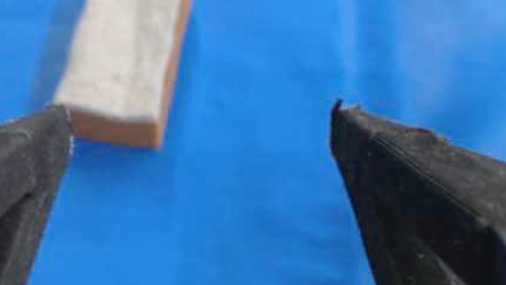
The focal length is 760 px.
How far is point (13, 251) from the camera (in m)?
0.136
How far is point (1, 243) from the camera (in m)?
0.137
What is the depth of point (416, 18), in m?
0.449
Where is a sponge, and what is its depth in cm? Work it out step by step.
Location: (123, 53)
Endpoints: (72, 40), (178, 62)
Size in the image = sqrt((178 - 72)^2 + (62 - 40)^2) = 108 px
Physical size: about 5.7 cm
Distance = focal length * physical size / size in the image = 760 * 5.7 / 108 = 40.1 cm
